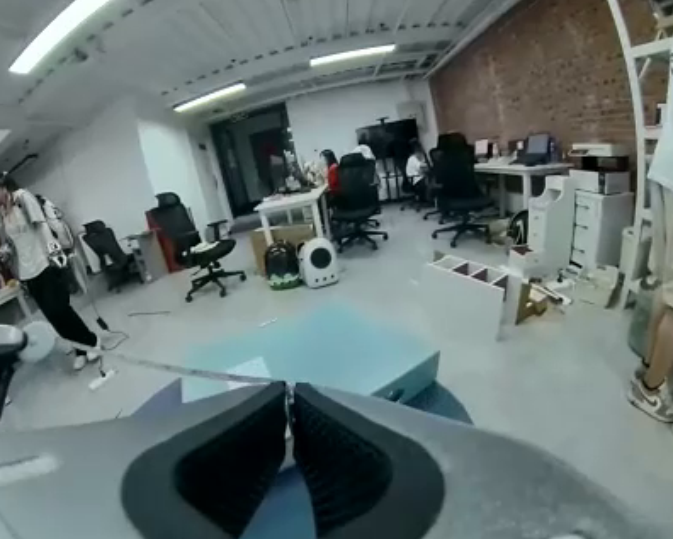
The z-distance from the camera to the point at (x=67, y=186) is 274 cm.
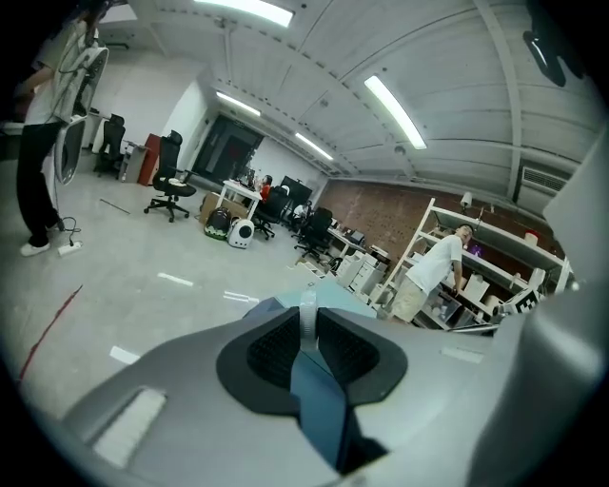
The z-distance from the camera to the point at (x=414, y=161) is 230 cm.
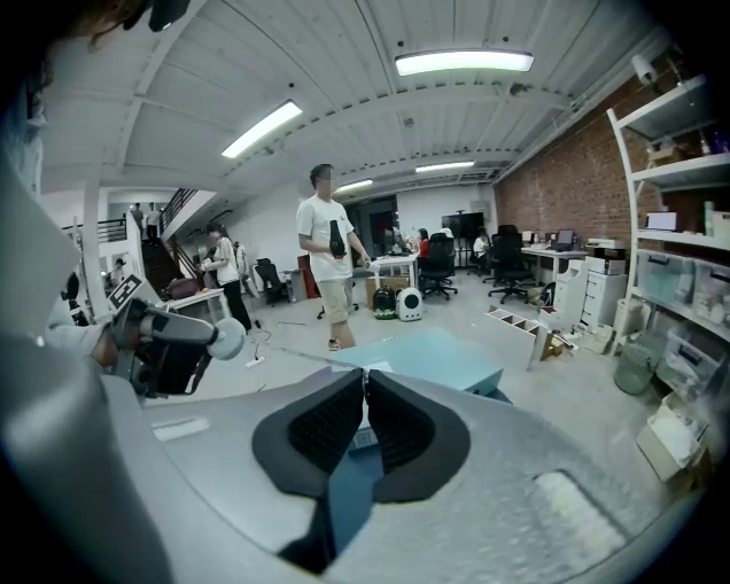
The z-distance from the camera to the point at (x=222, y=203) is 361 cm.
